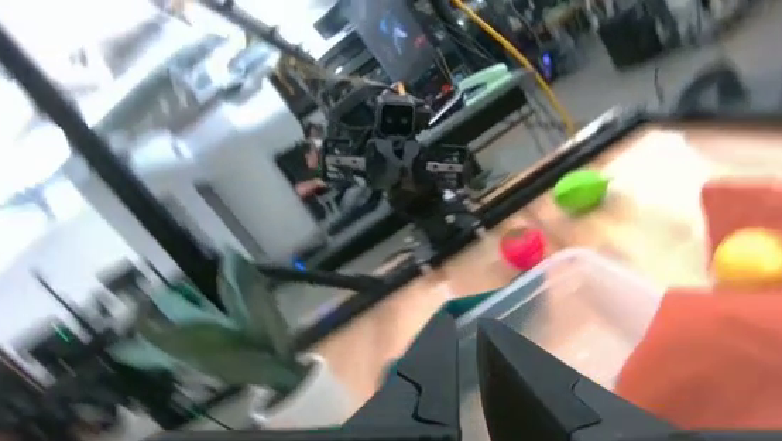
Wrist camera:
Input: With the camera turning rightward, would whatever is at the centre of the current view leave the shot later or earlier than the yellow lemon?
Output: earlier
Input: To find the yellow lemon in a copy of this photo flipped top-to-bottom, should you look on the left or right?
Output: right
